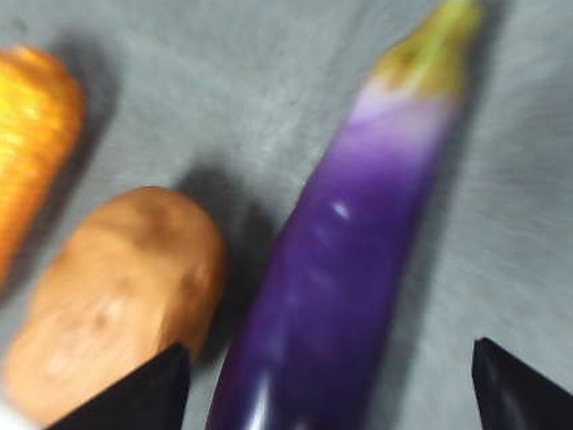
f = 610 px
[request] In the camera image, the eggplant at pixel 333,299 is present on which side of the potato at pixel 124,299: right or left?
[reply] right
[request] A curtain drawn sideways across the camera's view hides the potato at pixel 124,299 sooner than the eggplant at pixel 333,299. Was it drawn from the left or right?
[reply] left
